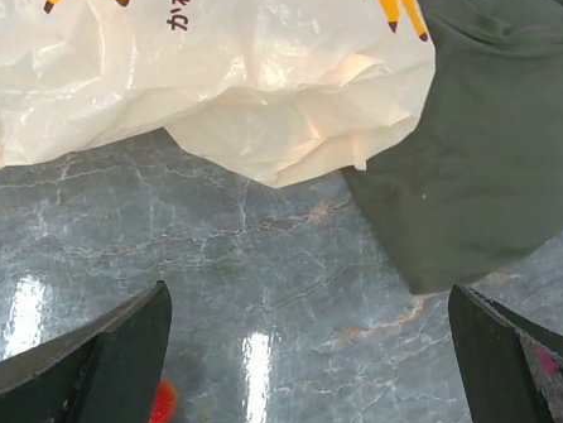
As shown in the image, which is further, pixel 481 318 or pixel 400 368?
pixel 400 368

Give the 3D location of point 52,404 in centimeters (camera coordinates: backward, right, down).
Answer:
(-8.4, -3.8, 3.2)

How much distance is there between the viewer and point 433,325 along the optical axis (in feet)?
1.311

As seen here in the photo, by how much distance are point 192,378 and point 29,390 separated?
0.311m

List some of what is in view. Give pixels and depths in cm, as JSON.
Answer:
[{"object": "dark green cloth", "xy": [508, 176], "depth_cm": 38.4}, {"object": "bag", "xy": [167, 49], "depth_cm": 24.7}]

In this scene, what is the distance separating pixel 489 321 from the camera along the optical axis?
0.112 meters

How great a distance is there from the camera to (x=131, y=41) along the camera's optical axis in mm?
246

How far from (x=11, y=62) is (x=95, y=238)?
158 millimetres

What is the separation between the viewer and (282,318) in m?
0.386

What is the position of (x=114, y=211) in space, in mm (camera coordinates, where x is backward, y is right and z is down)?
(-381, -125, 0)

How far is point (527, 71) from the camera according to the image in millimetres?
403

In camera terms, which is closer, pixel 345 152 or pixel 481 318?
pixel 481 318

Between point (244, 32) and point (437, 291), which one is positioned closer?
point (244, 32)

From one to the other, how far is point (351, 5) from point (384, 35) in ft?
0.080

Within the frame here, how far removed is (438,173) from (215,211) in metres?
0.177

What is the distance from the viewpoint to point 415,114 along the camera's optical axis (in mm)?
300

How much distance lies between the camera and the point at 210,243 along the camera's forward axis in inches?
15.20

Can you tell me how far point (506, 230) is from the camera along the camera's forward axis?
0.376 m
